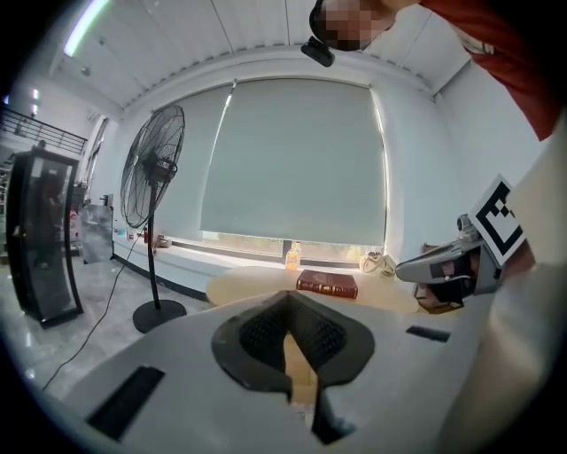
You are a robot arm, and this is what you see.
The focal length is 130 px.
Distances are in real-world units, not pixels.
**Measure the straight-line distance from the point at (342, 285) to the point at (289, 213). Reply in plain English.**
About 729 mm apart.

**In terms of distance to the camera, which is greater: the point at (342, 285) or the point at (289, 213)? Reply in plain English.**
That's the point at (289, 213).

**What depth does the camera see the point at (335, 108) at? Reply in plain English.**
1102 mm or so.

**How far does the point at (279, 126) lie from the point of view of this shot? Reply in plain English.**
Its depth is about 1146 mm.

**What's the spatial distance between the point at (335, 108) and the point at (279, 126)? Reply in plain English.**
Straight line: 646 mm.

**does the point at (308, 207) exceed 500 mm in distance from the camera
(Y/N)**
Y

